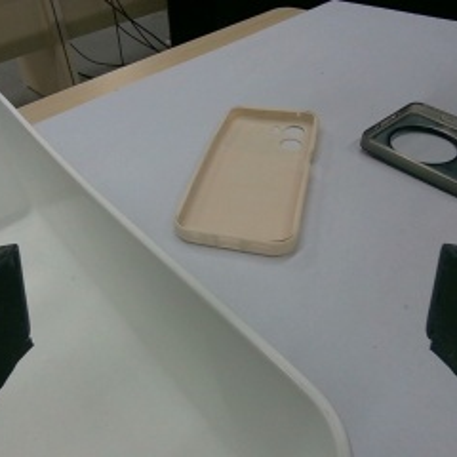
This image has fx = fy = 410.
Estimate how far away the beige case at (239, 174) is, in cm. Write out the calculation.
Actual size: about 8.2 cm
Endpoints: (198, 168), (305, 186)
Size in the image = sqrt((305 - 198)^2 + (186 - 168)^2) = 109 px
Distance = focal length * actual size / size in the image = 410 * 8.2 / 109 = 30.8 cm
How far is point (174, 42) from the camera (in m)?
1.582
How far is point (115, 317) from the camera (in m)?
0.227
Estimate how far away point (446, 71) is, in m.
0.423
